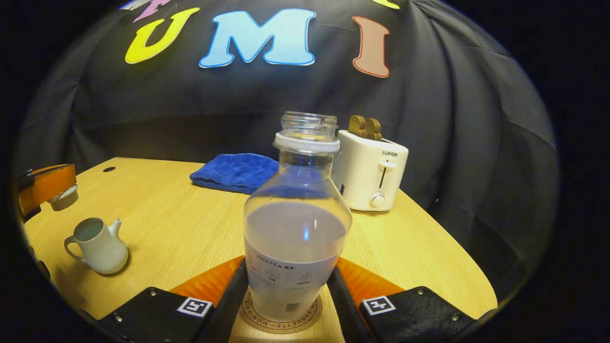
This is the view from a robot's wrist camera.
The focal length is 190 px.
The picture puts the table near <175, 223> at a depth of 23.6 centimetres.
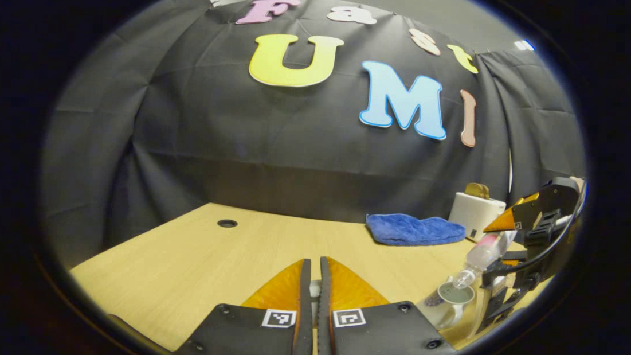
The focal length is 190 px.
The picture puts the spot at <281, 84> at a depth of 52.5 centimetres.
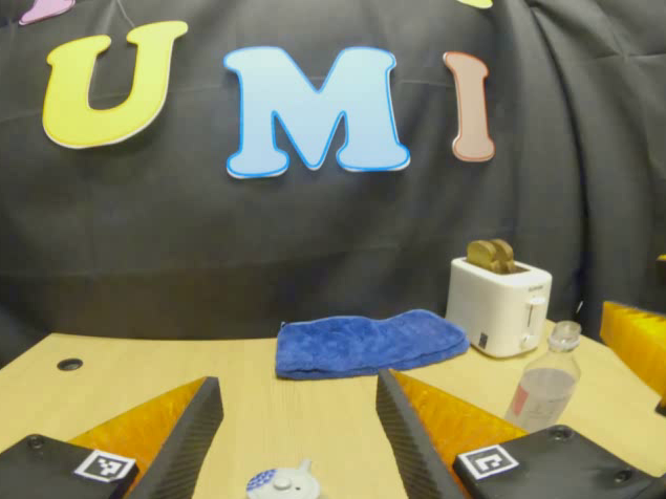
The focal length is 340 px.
The picture puts the spot at <302, 341> at a depth of 62.0 centimetres.
